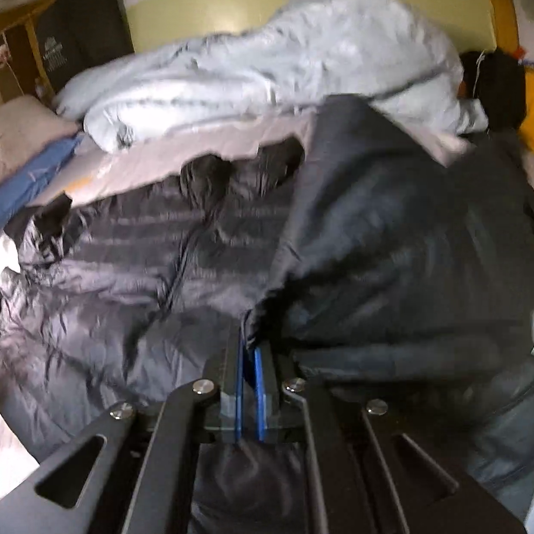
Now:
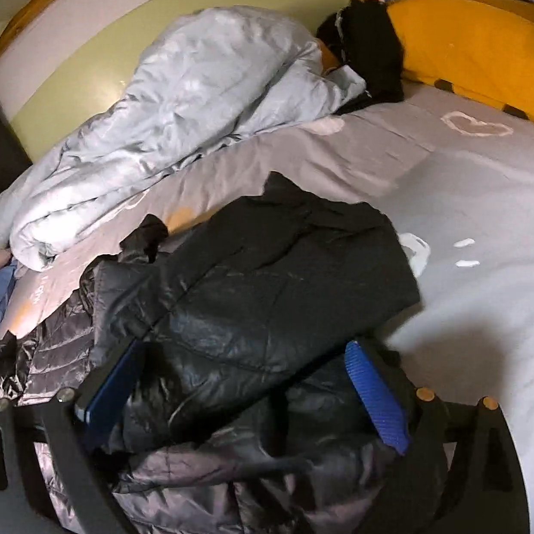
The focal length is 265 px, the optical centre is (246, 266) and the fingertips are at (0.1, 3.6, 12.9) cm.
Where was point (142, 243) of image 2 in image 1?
[284, 156]
